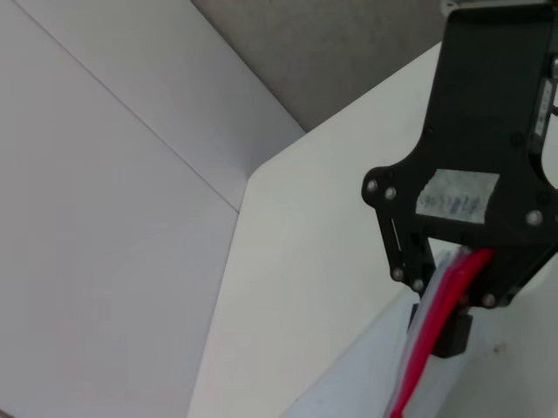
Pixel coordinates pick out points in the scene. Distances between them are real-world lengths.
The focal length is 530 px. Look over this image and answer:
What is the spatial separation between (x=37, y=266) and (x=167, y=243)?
6.16 inches

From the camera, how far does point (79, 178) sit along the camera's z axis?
51.5cm

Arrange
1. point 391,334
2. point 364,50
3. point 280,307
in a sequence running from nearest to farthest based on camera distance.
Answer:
1. point 391,334
2. point 280,307
3. point 364,50

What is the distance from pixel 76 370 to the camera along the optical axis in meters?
0.42

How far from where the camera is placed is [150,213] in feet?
1.88

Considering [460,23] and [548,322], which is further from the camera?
[548,322]

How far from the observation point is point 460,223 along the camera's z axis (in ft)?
0.64

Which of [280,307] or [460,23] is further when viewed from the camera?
[280,307]

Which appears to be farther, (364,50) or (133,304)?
(364,50)

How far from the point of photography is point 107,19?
2.132ft

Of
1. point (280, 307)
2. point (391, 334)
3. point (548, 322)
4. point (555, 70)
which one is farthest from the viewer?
point (280, 307)

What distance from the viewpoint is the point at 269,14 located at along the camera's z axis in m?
0.81

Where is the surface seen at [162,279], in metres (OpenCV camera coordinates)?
(-0.113, 0.069, 0.543)

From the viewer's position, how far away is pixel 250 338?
1.593ft

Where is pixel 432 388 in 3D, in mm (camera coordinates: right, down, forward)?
(89, 100, 300)

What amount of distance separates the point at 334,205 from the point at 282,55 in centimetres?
40.3

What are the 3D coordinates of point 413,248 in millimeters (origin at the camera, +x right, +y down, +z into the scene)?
(55, 15, 208)

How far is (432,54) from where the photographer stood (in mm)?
612

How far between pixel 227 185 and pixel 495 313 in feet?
1.48

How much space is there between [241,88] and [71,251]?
458 mm

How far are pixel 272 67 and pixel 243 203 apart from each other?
27.0 centimetres

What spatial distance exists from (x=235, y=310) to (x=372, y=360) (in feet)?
0.69

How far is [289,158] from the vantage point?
0.72 meters
